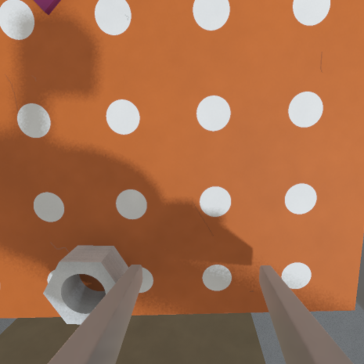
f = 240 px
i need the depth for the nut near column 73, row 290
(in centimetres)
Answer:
14.6 centimetres
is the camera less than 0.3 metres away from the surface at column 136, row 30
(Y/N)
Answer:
Y
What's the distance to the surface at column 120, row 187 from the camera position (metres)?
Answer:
0.143 metres
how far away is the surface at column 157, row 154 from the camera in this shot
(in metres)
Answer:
0.138 metres
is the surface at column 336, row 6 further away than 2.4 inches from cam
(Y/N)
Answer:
Y
